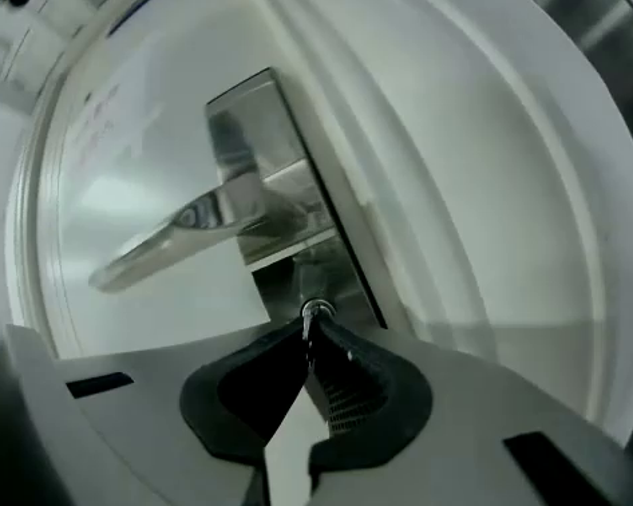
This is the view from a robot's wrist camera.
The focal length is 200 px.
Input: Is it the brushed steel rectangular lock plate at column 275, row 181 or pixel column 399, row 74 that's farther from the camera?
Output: the brushed steel rectangular lock plate at column 275, row 181
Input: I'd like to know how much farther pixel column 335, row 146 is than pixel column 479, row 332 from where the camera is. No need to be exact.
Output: 36 millimetres
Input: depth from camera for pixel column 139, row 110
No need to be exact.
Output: 162 millimetres
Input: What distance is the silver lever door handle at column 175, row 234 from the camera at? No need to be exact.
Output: 74 millimetres
